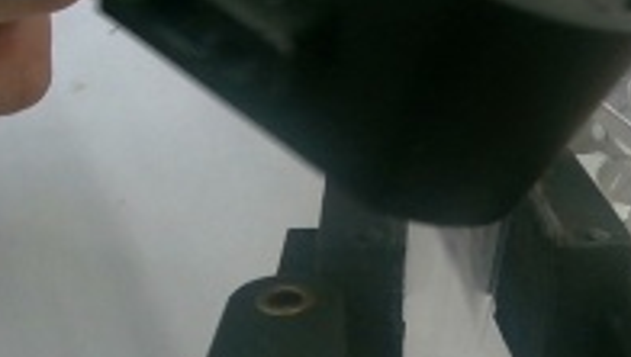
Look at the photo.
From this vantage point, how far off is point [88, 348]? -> About 0.209 metres.
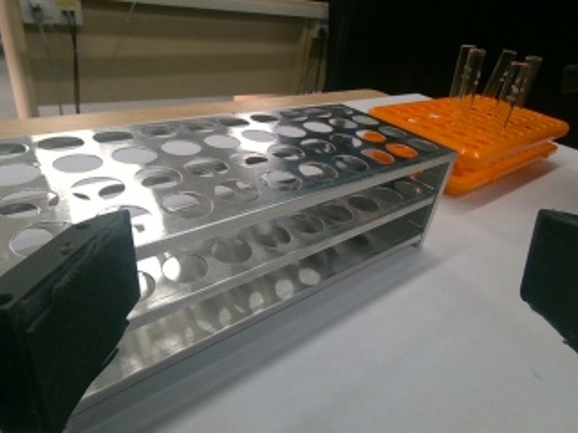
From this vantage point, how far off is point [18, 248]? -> About 0.114 metres.
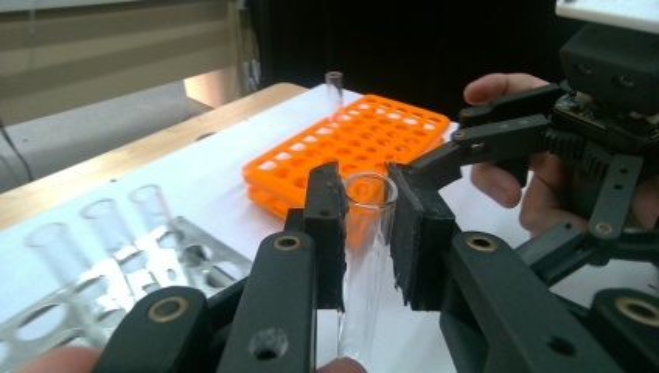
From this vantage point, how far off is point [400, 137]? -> About 0.372 metres.
